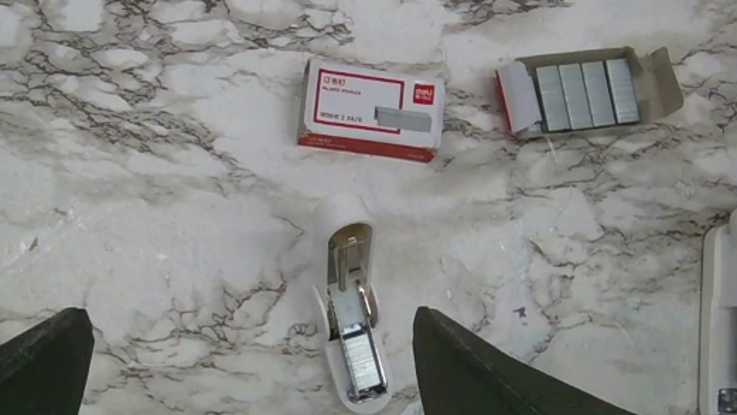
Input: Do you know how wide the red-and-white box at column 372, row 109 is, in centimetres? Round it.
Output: About 4cm.
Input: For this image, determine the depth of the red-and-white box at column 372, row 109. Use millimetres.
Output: About 294mm.
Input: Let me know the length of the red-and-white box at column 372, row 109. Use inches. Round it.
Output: About 3in.
